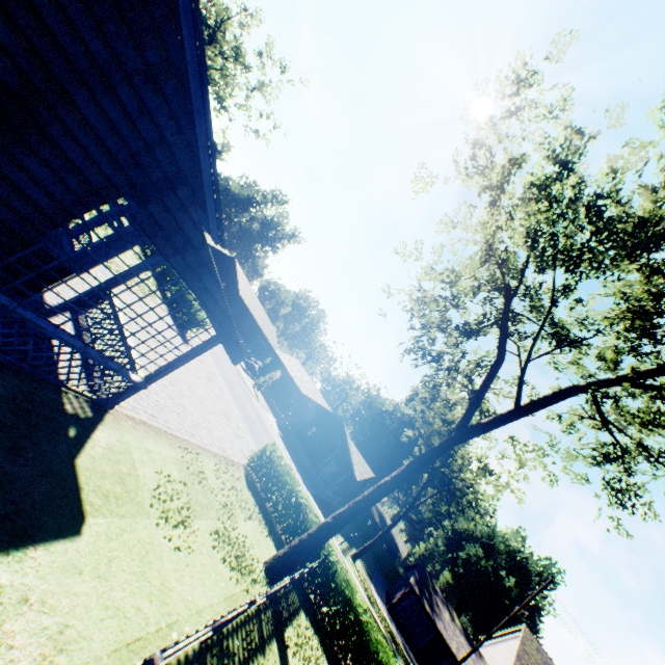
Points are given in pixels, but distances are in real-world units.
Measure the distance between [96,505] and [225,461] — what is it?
8579 mm

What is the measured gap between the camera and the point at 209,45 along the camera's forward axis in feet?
115

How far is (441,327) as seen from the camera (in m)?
16.9

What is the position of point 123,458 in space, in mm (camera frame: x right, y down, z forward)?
(-4885, 2946, 7758)

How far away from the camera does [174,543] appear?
762cm

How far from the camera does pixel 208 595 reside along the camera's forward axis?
7715 millimetres

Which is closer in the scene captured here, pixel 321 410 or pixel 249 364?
pixel 321 410

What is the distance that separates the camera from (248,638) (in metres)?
8.23

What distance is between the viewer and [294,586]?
523 inches

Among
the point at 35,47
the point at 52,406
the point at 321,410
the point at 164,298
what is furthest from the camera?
the point at 321,410

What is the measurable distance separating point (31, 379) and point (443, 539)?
8098 centimetres

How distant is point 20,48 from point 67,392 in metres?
6.21

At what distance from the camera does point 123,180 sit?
16.6ft

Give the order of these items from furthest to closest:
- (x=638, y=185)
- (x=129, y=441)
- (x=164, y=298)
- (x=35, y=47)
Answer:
1. (x=164, y=298)
2. (x=638, y=185)
3. (x=129, y=441)
4. (x=35, y=47)

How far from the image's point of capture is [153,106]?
462 centimetres

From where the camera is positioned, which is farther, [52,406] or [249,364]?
[249,364]

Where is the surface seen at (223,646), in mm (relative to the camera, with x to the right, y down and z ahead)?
(-2345, 6787, 7180)

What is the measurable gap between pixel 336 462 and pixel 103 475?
37.6 m

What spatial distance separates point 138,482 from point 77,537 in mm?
2413

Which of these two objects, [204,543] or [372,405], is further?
[372,405]

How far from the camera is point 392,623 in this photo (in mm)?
31547

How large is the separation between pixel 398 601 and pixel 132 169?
4290 centimetres

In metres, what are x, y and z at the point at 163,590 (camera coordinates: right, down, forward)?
(-3.30, 5.04, 6.49)
